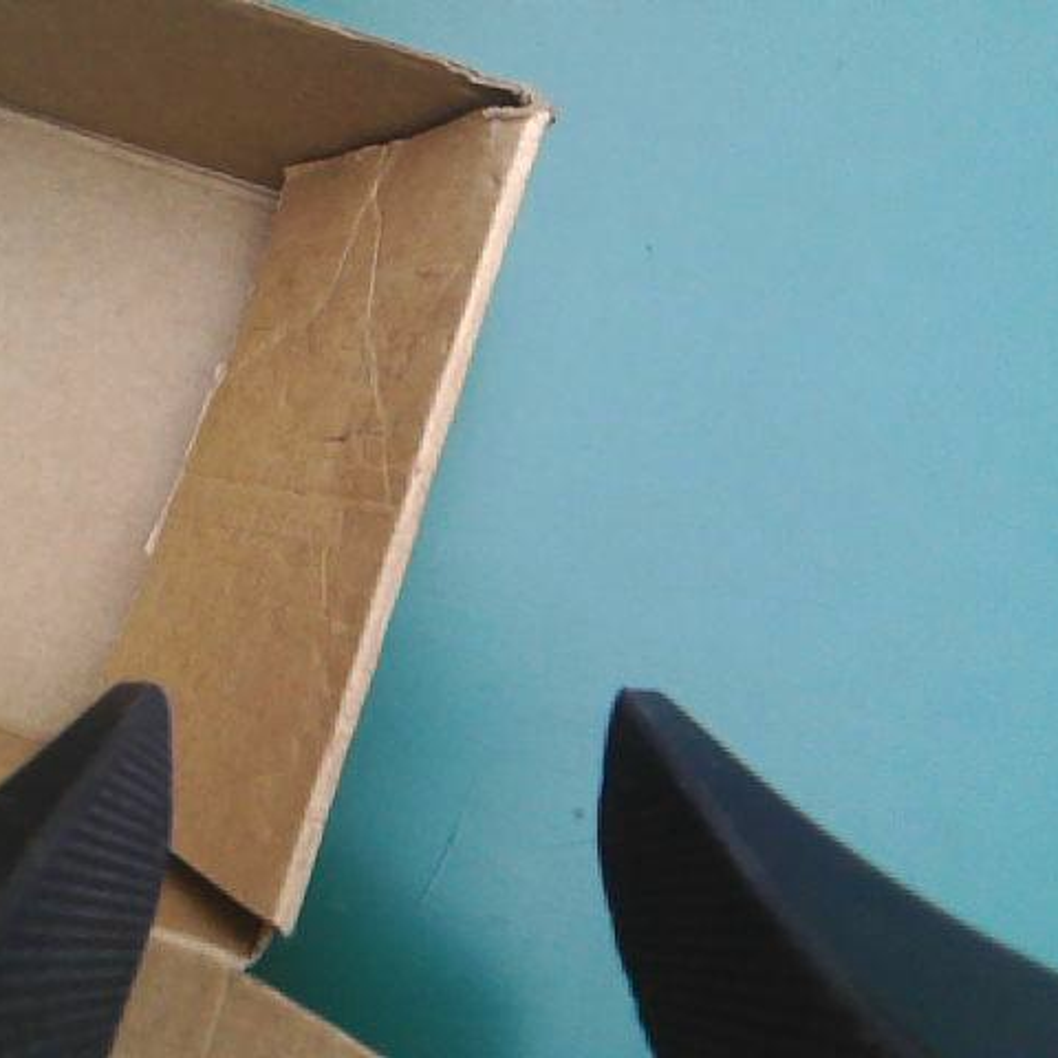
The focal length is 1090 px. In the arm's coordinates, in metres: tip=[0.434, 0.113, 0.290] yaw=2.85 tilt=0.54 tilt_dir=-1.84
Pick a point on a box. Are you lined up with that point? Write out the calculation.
Box: pixel (80, 303)
Spot straight below the gripper: (383, 711)
Offset right in the picture ≈ -0.088 m
Offset up in the picture ≈ 0.111 m
Picture right, in the arm's axes = (cos(yaw), sin(yaw)) = (cos(2.85), sin(2.85)) = (-0.958, 0.287)
Picture up, in the arm's axes = (-sin(yaw), cos(yaw)) = (-0.287, -0.958)
Move = offset right * picture right + offset up * picture up = -0.088 * (-0.958, 0.287) + 0.111 * (-0.287, -0.958) = (0.052, -0.132) m
New position = tip + move = (0.434, 0.113) + (0.052, -0.132) = (0.486, -0.019) m
Length of the move = sqrt(0.052^2 + (-0.132)^2) = 0.142 m
Lined up (within 0.02 m)? 0.142 >= 0.02, so no
